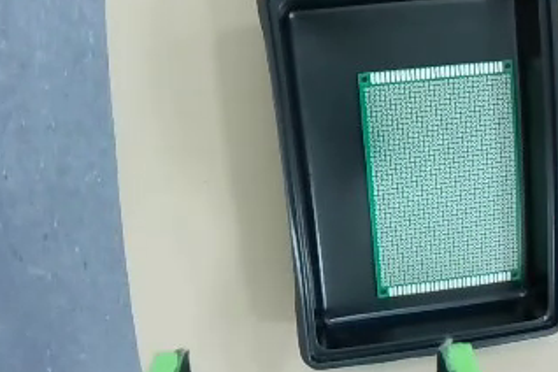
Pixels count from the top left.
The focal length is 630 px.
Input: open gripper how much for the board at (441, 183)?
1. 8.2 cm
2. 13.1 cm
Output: 1
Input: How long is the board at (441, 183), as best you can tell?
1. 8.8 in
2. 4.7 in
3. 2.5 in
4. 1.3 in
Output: 2
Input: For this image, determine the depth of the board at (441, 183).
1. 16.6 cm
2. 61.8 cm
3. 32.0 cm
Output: 3
